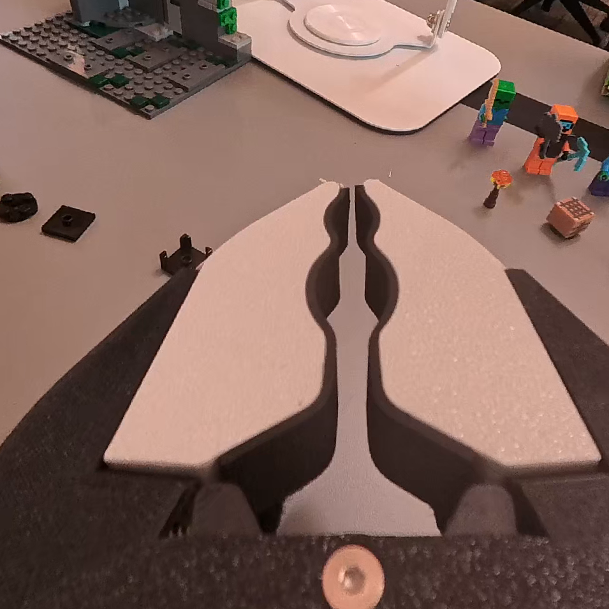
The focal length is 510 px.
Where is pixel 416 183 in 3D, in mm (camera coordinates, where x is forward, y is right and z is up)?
(286, 67, 73)

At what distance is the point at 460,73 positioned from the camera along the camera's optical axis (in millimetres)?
358

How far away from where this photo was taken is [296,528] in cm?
18.1

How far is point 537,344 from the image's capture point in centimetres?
7.9

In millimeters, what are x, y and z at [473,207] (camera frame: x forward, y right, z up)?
(278, 98, 57)

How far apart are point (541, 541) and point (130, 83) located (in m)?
0.329

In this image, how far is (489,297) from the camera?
8.8cm

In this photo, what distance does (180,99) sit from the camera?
308mm

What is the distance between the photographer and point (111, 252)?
238mm

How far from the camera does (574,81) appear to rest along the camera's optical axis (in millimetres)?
377

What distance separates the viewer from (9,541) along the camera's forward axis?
0.065 m

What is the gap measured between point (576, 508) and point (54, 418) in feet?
0.220

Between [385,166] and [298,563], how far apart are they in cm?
26.3

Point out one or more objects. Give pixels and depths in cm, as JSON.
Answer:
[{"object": "white book stand", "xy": [370, 67], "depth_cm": 34.8}]
